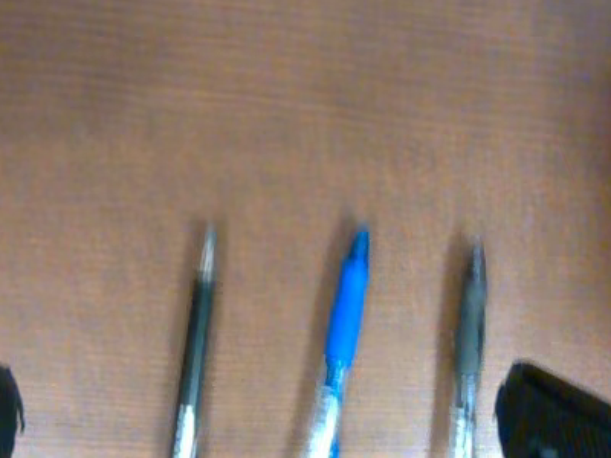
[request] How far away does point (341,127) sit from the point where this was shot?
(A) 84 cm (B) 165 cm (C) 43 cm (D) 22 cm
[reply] D
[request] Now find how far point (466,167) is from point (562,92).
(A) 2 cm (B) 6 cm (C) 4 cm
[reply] B
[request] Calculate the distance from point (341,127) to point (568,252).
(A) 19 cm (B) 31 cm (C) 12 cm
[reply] C
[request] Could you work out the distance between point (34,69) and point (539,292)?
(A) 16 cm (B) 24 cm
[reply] B
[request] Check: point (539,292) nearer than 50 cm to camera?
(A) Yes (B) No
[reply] A
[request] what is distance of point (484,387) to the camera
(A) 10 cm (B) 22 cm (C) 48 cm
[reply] B
